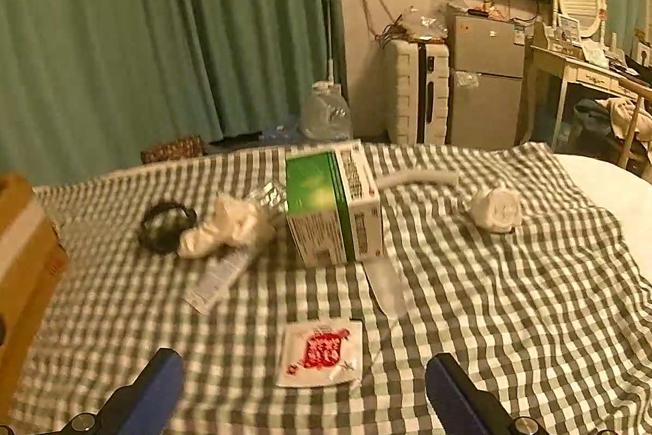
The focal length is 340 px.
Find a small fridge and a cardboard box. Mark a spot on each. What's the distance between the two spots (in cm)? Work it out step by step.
Small fridge: pixel (486, 50), depth: about 120.4 cm
Cardboard box: pixel (334, 211), depth: about 26.5 cm
Gap across the image: about 127.2 cm
Depth gap = 120.4 - 26.5 = 93.9 cm
Total distance = sqrt(gap across the image^2 + depth gap^2) = sqrt(127.2^2 + 93.9^2) = 158.1 cm
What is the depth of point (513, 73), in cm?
125.3
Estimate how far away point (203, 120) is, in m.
1.936
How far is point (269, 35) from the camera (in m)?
1.652
